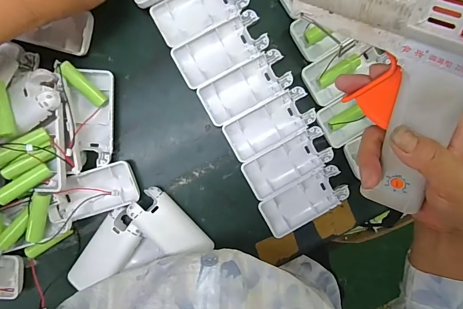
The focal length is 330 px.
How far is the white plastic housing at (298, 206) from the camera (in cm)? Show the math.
Opposite edges: (269, 228), (346, 185)
Actual span ≈ 9.7 cm
Span in pixels = sqrt((346 - 269)^2 + (228 - 185)^2) = 88 px
Depth = focal length * actual span / span in pixels = 330 * 9.7 / 88 = 36.4 cm
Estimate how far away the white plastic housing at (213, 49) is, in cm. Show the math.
Opposite edges: (183, 78), (266, 34)
Actual span ≈ 9.6 cm
Span in pixels = sqrt((266 - 183)^2 + (78 - 34)^2) = 94 px
Depth = focal length * actual span / span in pixels = 330 * 9.6 / 94 = 33.7 cm
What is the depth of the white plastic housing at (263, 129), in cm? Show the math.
Opposite edges: (226, 138), (306, 94)
Actual span ≈ 9.8 cm
Span in pixels = sqrt((306 - 226)^2 + (138 - 94)^2) = 91 px
Depth = focal length * actual span / span in pixels = 330 * 9.8 / 91 = 35.5 cm
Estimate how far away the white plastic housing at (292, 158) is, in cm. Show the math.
Opposite edges: (253, 192), (330, 149)
Actual span ≈ 9.6 cm
Span in pixels = sqrt((330 - 253)^2 + (192 - 149)^2) = 88 px
Depth = focal length * actual span / span in pixels = 330 * 9.6 / 88 = 36.0 cm
